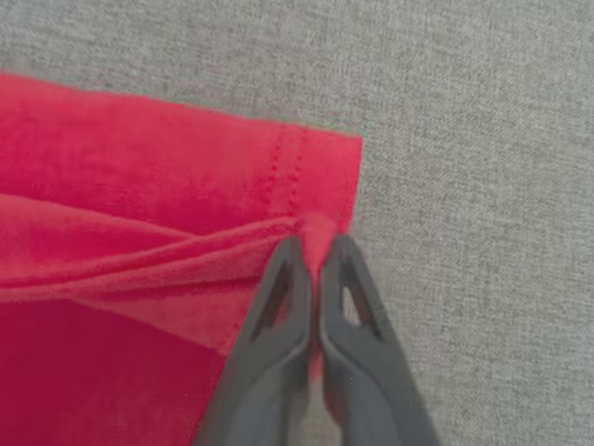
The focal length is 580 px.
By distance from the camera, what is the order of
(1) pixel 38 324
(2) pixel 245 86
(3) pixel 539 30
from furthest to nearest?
(3) pixel 539 30, (2) pixel 245 86, (1) pixel 38 324

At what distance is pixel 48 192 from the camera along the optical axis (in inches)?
5.03

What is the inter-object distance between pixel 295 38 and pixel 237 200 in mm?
49

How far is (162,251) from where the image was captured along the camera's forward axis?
4.85 inches

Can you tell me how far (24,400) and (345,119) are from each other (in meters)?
0.098

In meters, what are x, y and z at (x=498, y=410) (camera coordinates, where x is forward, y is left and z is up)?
(0.144, -0.051, -0.048)

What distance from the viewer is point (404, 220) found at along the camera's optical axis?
5.78 inches

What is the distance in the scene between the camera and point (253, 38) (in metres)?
0.148

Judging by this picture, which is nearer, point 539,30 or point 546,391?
point 546,391

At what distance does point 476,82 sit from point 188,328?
0.335 ft

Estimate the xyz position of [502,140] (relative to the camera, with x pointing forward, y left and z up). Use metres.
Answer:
(0.157, -0.057, 0.023)

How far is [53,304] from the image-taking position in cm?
12.4

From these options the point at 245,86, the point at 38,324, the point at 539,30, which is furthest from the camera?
the point at 539,30

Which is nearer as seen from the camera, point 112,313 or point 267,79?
point 112,313

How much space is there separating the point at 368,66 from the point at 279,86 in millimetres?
25

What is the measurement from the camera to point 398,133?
0.495 ft

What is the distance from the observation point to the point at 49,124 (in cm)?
13.0

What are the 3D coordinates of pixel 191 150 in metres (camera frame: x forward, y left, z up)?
(0.132, 0.024, 0.017)

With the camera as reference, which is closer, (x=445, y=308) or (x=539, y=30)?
(x=445, y=308)

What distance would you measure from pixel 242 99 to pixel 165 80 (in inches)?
0.73

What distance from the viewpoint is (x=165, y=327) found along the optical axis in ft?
0.411

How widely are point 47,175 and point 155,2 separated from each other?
0.050 m

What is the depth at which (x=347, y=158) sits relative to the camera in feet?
0.441
